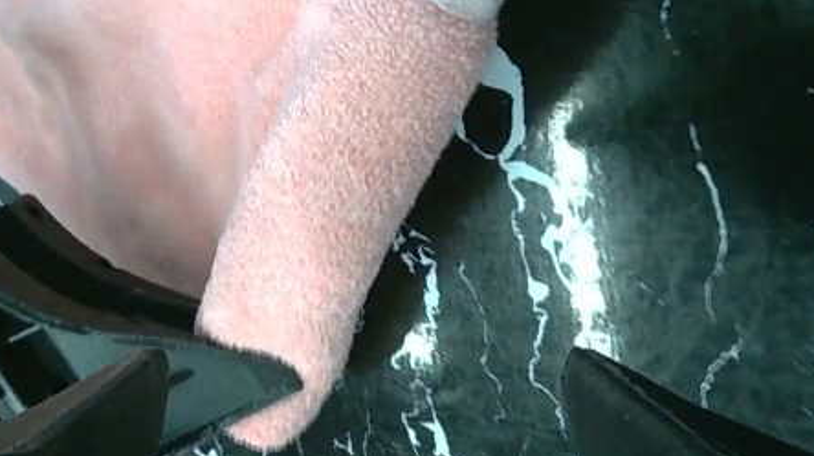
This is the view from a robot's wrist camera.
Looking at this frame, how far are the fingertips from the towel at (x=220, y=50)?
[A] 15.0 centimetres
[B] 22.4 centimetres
[A]
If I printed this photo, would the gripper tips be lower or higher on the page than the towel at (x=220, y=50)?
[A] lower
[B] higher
[A]
